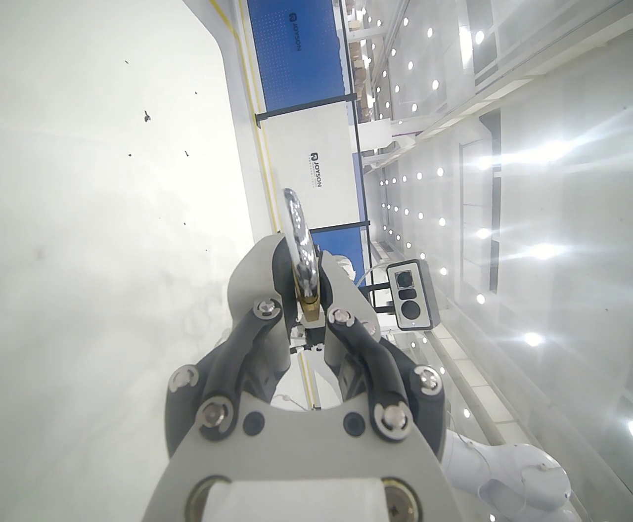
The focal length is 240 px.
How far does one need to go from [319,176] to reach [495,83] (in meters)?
3.110

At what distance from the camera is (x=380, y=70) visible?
585.8 centimetres

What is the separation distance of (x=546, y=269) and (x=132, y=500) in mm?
4932

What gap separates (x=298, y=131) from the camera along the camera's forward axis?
269.9cm

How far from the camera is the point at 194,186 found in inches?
12.91

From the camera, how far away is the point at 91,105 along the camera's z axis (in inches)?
7.13

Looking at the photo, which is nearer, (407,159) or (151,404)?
(151,404)

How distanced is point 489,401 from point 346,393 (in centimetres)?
631.2

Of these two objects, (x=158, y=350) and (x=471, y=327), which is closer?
(x=158, y=350)

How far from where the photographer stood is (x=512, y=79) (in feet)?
9.771

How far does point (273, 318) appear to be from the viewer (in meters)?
0.088

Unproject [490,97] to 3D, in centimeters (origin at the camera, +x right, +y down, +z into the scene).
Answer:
(283.4, -252.9, 342.2)

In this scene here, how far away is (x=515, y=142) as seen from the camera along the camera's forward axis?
348.0cm

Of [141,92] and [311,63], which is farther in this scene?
[311,63]

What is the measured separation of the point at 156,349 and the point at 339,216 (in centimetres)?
286.2

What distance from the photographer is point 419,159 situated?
586.2 cm

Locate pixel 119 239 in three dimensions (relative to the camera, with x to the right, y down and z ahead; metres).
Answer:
(-0.168, -0.019, 0.204)
